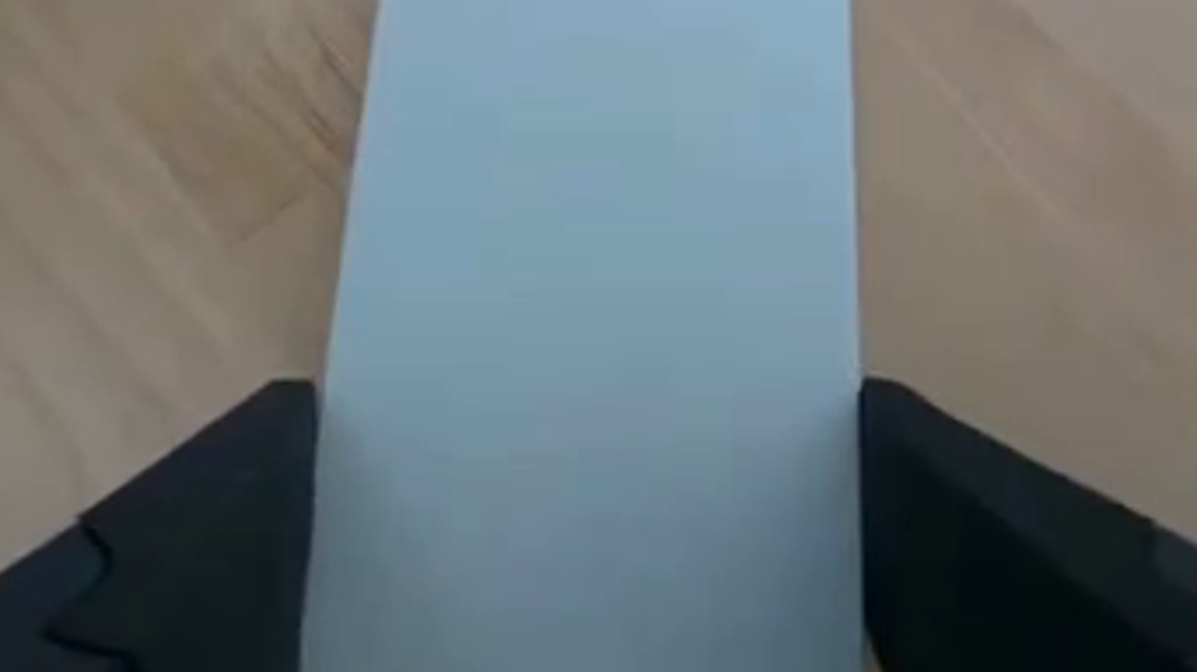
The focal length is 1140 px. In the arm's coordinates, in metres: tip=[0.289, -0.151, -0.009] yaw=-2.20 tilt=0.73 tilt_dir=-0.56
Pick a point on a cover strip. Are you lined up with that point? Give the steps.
Cover strip: pixel (600, 274)
Spot straight below the gripper: (564, 435)
Offset right in the picture: about 0.003 m
Offset up in the picture: about 0.015 m
Picture right, in the arm's axes = (cos(yaw), sin(yaw)) = (cos(-2.20), sin(-2.20)) = (-0.589, -0.808)
Picture up, in the arm's axes = (-sin(yaw), cos(yaw)) = (0.808, -0.589)
Move = offset right * picture right + offset up * picture up = 0.003 * (-0.589, -0.808) + 0.015 * (0.808, -0.589) = (0.010, -0.011) m
Goal = tip + move = (0.289, -0.151) + (0.010, -0.011) = (0.299, -0.162) m
Distance to move = sqrt(0.010^2 + (-0.011)^2) = 0.015 m
Lined up (within 0.02 m)? 0.015 < 0.02, so yes
